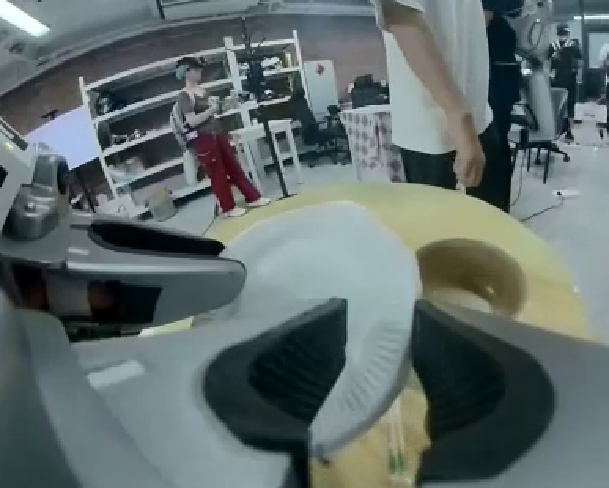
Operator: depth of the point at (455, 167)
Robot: 37 cm, roughly.
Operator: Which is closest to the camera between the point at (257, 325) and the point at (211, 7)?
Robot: The point at (257, 325), it seems.
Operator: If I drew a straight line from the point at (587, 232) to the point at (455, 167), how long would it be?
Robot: Approximately 141 cm.
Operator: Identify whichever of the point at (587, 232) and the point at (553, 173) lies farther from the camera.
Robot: My answer is the point at (553, 173).
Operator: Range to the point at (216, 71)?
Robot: It's about 307 cm away.
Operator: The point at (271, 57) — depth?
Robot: 303 cm, roughly.
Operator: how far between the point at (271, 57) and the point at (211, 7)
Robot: approx 115 cm
